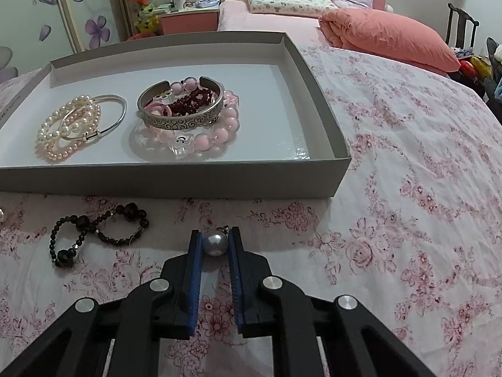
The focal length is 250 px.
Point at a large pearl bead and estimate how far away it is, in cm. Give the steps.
Location: (214, 241)
Edge pixels: (215, 229), (215, 256)
Size in pixels = 256 - 229 = 27 px
Actual size ~ 1.4 cm
Depth = focal length * actual size / size in pixels = 250 * 1.4 / 27 = 13.0 cm
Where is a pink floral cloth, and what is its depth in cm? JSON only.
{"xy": [419, 223], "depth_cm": 12.0}
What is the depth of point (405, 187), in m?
0.14
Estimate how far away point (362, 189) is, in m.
0.14
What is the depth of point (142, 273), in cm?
11.9
